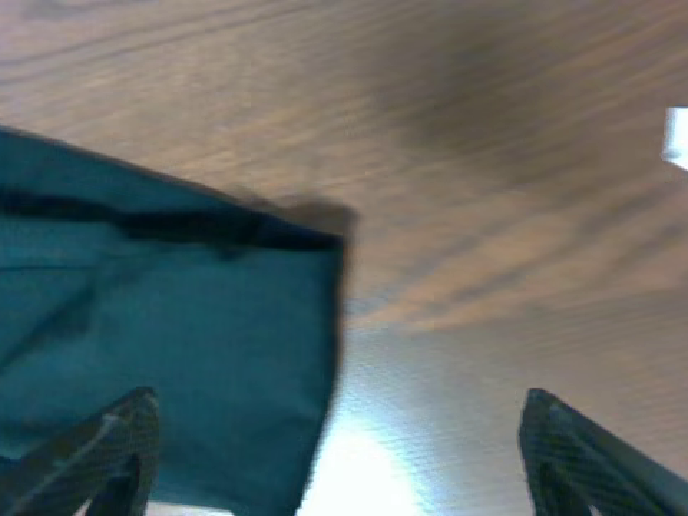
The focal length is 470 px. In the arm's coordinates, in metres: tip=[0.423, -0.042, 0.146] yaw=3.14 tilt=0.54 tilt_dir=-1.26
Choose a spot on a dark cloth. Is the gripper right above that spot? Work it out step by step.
Dark cloth: pixel (89, 284)
Going straight down, the gripper lands at: (392, 344)
Gap right in the picture ≈ -0.173 m
Gap up in the picture ≈ 0.032 m
Picture right, in the arm's axes = (cos(yaw), sin(yaw)) = (cos(3.14), sin(3.14)) = (-1.000, 0.002)
Picture up, in the arm's axes = (-sin(yaw), cos(yaw)) = (-0.002, -1.000)
Move = gap right · picture right + gap up · picture up = -0.173 · (-1.000, 0.002) + 0.032 · (-0.002, -1.000) = (0.173, -0.032) m
Target = tip + move = (0.423, -0.042) + (0.173, -0.032) = (0.596, -0.074) m
Distance to move = √(0.173² + (-0.032)²) = 0.176 m
Lined up (within 0.02 m)? 0.176 ≥ 0.02, so no
